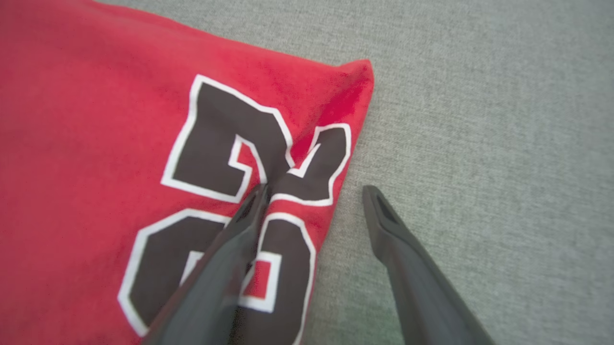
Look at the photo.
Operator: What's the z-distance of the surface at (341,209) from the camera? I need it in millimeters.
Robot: roughly 100 millimeters
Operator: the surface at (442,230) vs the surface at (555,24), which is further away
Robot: the surface at (555,24)
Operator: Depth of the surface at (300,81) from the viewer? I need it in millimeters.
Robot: roughly 103 millimeters
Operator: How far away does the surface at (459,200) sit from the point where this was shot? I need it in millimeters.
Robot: roughly 101 millimeters
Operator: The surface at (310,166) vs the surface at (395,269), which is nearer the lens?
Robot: the surface at (395,269)
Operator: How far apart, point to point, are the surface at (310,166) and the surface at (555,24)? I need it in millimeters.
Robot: roughly 183 millimeters
